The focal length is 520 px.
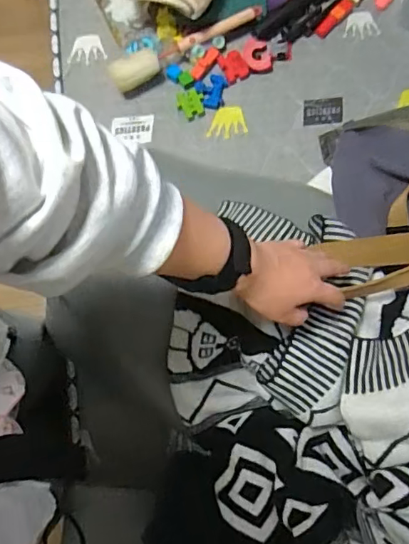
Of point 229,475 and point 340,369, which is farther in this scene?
point 229,475

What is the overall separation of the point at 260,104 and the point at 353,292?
0.42 m

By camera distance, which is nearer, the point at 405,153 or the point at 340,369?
the point at 340,369

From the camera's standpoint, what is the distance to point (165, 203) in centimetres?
36.5

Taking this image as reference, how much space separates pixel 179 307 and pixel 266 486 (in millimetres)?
240

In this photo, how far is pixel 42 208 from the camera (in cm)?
27.6

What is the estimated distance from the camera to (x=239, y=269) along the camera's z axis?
16.89 inches

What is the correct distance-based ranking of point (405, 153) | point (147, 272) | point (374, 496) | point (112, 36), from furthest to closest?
point (112, 36)
point (405, 153)
point (374, 496)
point (147, 272)

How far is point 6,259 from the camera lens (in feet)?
0.99

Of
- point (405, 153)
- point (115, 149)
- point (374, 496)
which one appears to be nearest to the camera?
point (115, 149)

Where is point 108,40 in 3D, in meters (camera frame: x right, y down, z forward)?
(-0.166, -0.408, 0.914)

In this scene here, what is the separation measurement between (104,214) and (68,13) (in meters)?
0.80

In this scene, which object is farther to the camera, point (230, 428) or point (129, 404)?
point (129, 404)

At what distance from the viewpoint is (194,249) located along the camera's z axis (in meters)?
0.40

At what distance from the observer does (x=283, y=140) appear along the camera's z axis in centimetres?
84.8

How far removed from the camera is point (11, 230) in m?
0.28

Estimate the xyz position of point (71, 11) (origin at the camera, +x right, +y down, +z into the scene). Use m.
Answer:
(-0.239, -0.474, 0.949)

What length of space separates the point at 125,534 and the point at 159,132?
0.58 meters

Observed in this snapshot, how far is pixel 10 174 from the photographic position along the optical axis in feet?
0.86

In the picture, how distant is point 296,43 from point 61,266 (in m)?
0.72

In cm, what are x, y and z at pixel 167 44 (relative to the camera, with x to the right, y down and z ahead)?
(-6.1, -38.5, 86.8)

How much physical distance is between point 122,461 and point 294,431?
261 mm

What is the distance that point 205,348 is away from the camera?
0.66 meters
